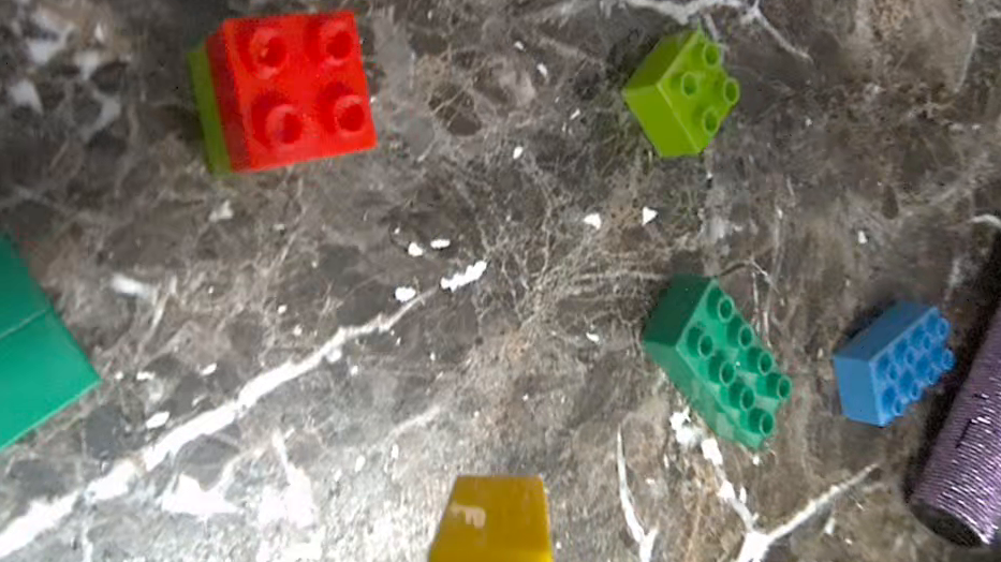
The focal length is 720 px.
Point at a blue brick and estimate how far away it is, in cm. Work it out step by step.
Position in the image: (895, 359)
Opposite edges: (840, 407), (945, 320)
Size in pixels = sqrt((945 - 840)^2 + (407 - 320)^2) = 136 px
Actual size ≈ 6.8 cm
Depth = focal length * actual size / size in pixels = 720 * 6.8 / 136 = 36.0 cm
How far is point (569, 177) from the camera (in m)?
0.261
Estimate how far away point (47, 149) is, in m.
0.174
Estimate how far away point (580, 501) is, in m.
0.266
